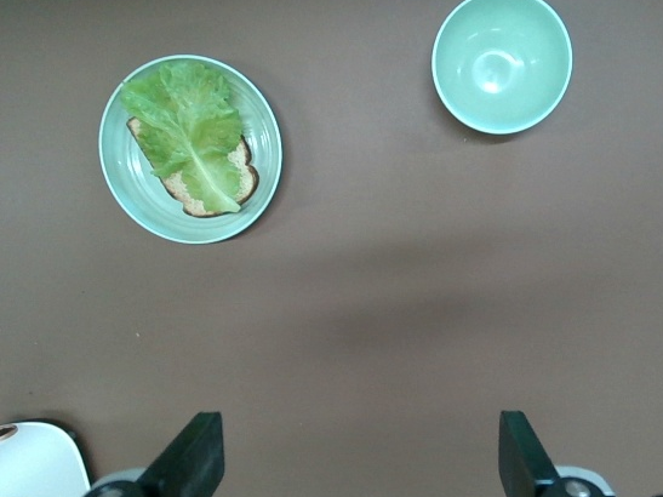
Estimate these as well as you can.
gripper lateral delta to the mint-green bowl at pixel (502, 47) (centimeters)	right: 12.4
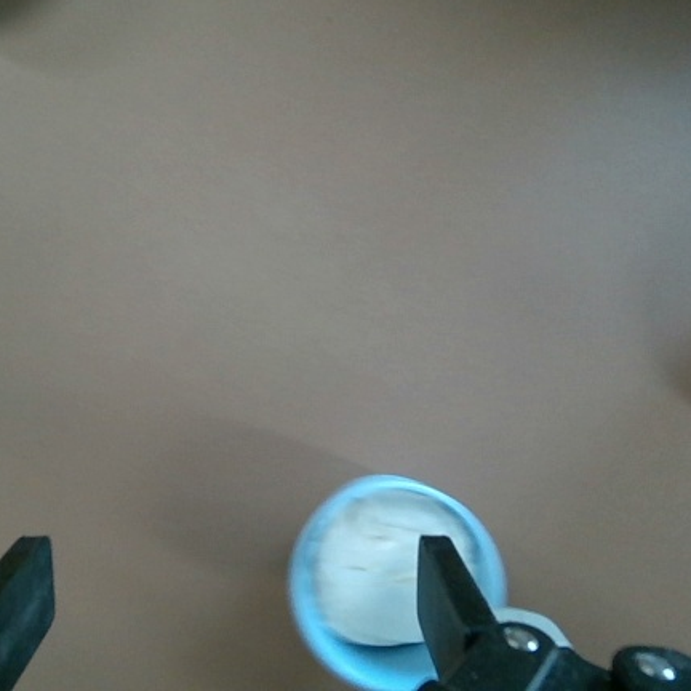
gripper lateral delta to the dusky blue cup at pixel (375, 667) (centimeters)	right: 5.1
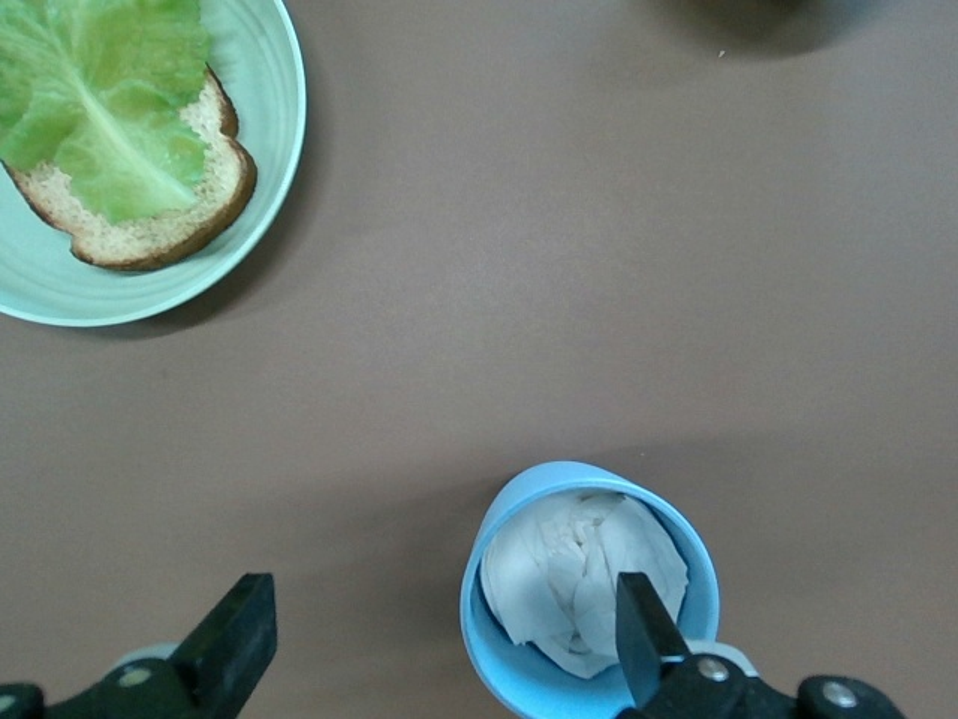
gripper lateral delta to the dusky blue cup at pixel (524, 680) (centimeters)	right: 2.4
